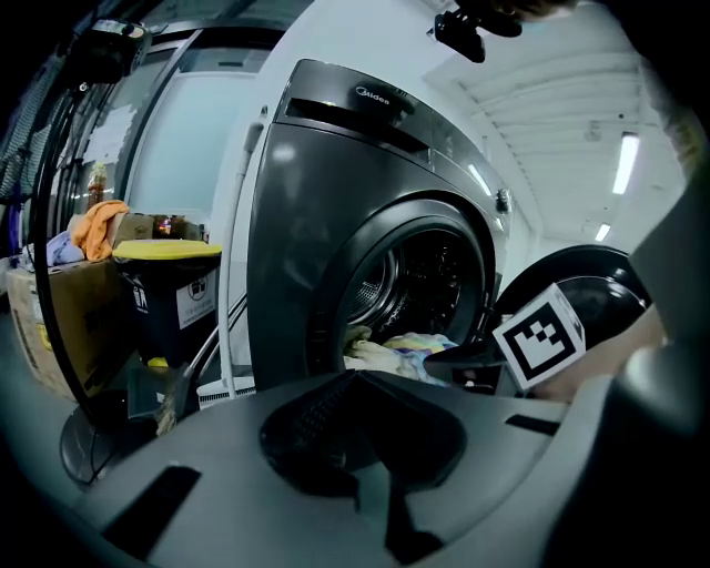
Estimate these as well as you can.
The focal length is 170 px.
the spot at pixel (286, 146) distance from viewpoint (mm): 130
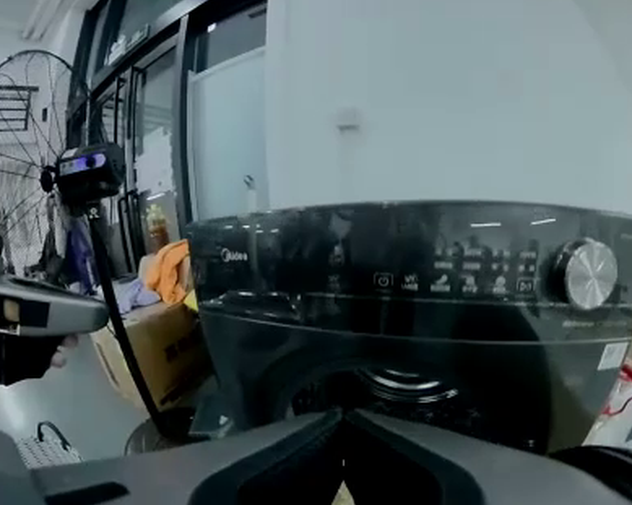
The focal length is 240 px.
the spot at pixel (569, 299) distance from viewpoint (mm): 155
